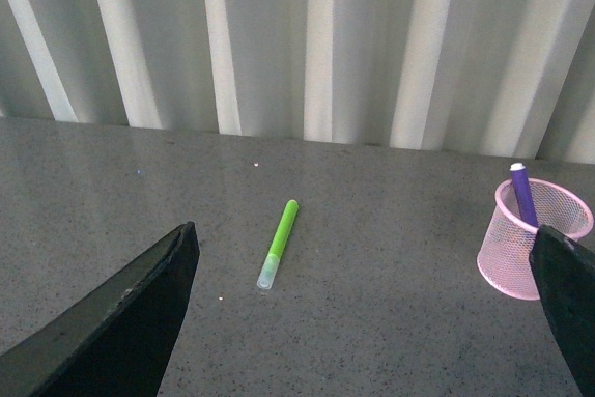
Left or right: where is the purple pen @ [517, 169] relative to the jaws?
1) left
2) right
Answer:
2) right
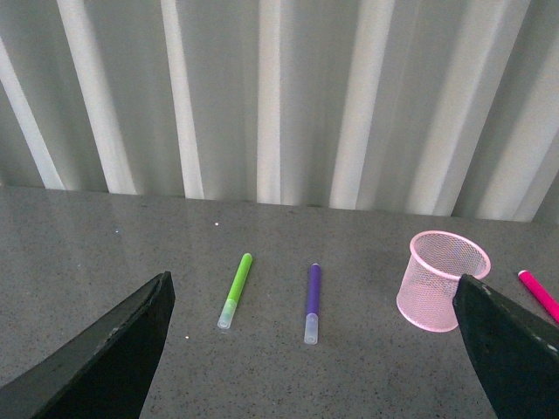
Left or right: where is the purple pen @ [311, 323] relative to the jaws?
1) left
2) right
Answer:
2) right
